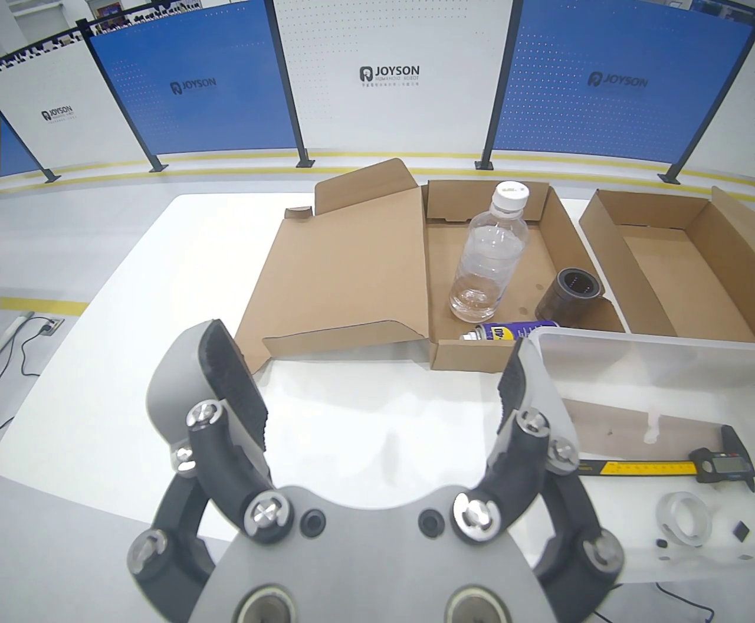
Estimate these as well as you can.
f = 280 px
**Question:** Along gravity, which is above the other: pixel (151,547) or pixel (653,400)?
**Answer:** It's pixel (151,547).

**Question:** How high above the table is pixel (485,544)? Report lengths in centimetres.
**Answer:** Its height is 26.1 cm.

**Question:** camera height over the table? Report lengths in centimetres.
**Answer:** It's 33.3 cm up.

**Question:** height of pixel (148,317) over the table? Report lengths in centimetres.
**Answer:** It's 0.0 cm up.

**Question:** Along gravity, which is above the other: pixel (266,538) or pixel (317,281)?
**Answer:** Pixel (266,538) is higher.

